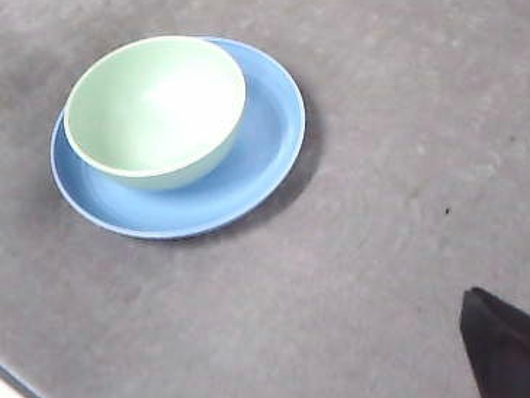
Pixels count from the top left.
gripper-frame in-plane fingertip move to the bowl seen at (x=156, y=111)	left by 5 cm, down by 9 cm
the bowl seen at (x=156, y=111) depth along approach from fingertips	41 cm
